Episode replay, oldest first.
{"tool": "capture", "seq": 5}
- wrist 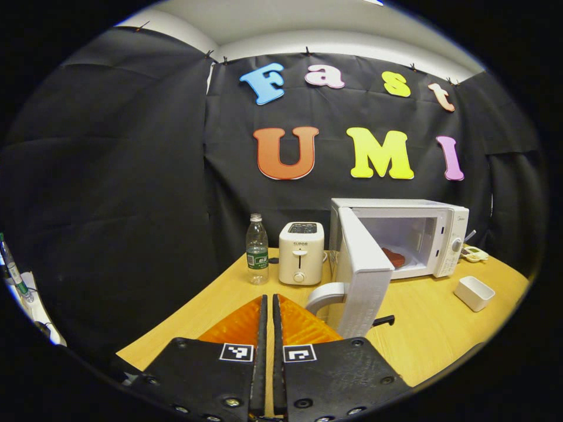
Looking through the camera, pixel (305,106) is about 79.8 centimeters away.
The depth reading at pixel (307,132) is 80.6 centimeters.
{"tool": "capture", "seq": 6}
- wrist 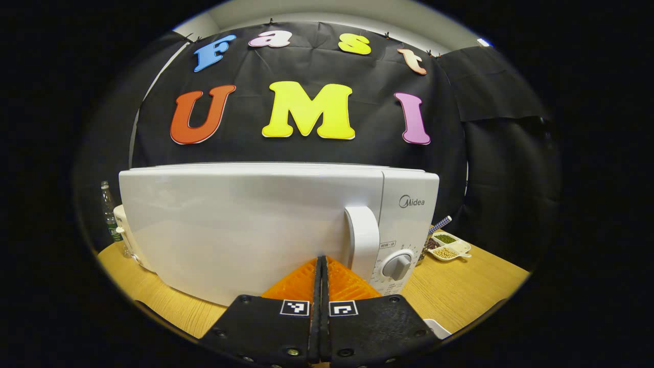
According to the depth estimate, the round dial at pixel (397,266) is 13.8 centimeters from the camera.
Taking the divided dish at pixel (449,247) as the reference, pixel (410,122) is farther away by 27.1 centimeters.
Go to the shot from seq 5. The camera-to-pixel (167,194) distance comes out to 66.6 centimeters.
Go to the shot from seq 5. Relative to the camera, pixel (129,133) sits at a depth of 47.7 centimeters.
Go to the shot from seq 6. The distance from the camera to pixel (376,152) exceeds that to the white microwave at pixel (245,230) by 47.6 centimeters.
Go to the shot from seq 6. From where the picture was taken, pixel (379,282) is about 14.5 centimeters away.
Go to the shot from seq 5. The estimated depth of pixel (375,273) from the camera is 10.9 centimeters.
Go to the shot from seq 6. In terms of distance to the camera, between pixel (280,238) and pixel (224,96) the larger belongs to pixel (224,96).
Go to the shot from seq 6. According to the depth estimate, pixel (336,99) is 55.9 centimeters from the camera.
